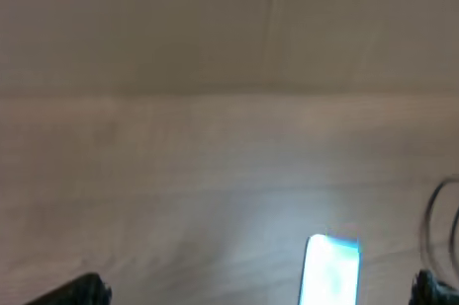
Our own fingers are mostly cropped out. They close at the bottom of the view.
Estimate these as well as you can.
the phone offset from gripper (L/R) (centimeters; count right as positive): 9.1
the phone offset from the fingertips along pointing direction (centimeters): 24.9
